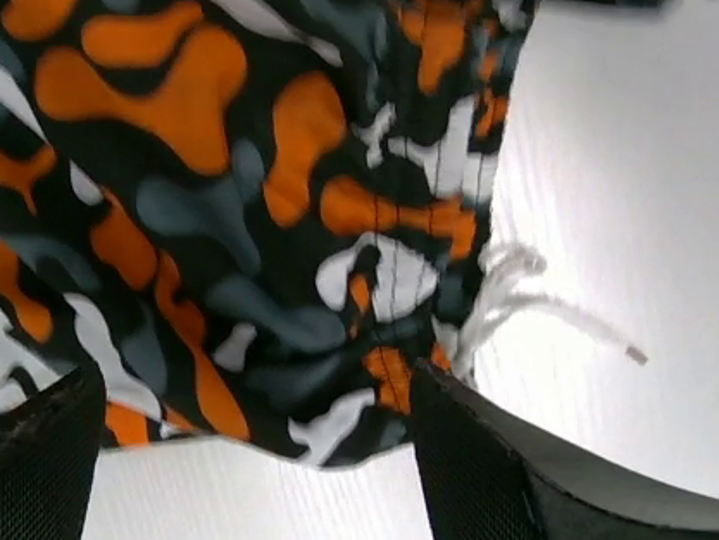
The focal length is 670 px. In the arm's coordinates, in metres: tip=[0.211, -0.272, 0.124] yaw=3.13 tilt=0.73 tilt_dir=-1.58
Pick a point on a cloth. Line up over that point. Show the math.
Cloth: at (166, 126)
Where the gripper would land: (257, 314)
Offset right in the picture ~ -0.028 m
Offset up in the picture ~ 0.059 m
Picture right, in the arm's axes = (cos(yaw), sin(yaw)) = (cos(3.13), sin(3.13)) = (-1.000, 0.012)
Picture up, in the arm's axes = (-sin(yaw), cos(yaw)) = (-0.012, -1.000)
Move = offset right * picture right + offset up * picture up = -0.028 * (-1.000, 0.012) + 0.059 * (-0.012, -1.000) = (0.027, -0.059) m
Target = tip + move = (0.211, -0.272) + (0.027, -0.059) = (0.238, -0.331) m
Length of the move = sqrt(0.027**2 + (-0.059)**2) = 0.065 m
Lined up before the move (within 0.02 m)? 0.065 >= 0.02, so no
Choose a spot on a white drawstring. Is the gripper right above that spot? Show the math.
White drawstring: at (511, 264)
Where the gripper would land: (257, 314)
Offset right in the picture ~ 0.096 m
Offset up in the picture ~ 0.011 m
Picture right, in the arm's axes = (cos(yaw), sin(yaw)) = (cos(3.13), sin(3.13)) = (-1.000, 0.012)
Picture up, in the arm's axes = (-sin(yaw), cos(yaw)) = (-0.012, -1.000)
Move = offset right * picture right + offset up * picture up = 0.096 * (-1.000, 0.012) + 0.011 * (-0.012, -1.000) = (-0.096, -0.010) m
Target = tip + move = (0.211, -0.272) + (-0.096, -0.010) = (0.115, -0.282) m
Length of the move = sqrt((-0.096)**2 + (-0.010)**2) = 0.097 m
Lined up (within 0.02 m)? 0.097 >= 0.02, so no
